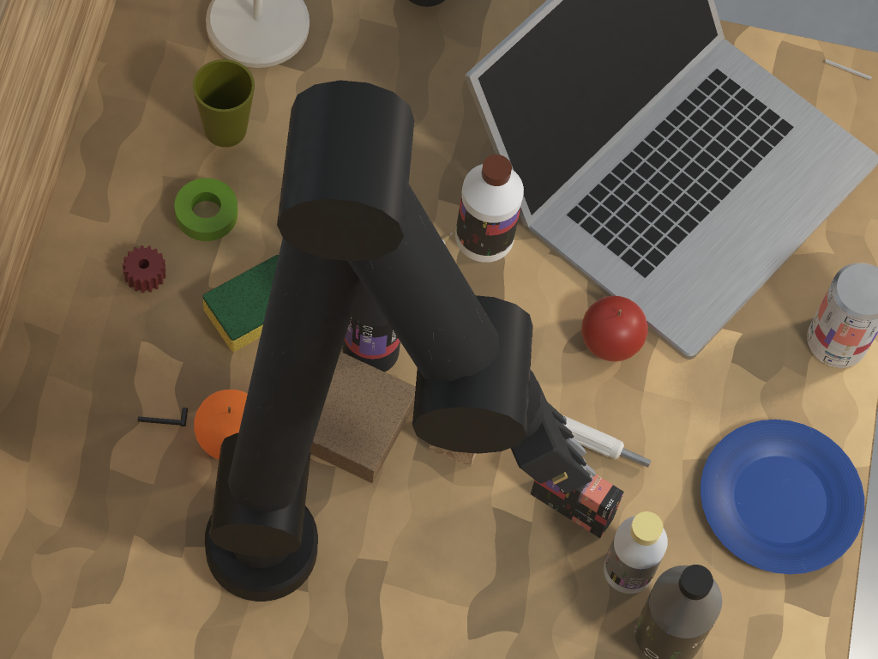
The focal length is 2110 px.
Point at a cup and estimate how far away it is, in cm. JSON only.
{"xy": [224, 100], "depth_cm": 230.7}
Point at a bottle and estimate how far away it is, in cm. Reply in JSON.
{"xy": [489, 210], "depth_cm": 217.3}
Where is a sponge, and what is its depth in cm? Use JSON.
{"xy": [241, 305], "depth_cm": 218.8}
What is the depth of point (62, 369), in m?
2.178
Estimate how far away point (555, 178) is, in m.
2.280
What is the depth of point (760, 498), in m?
2.163
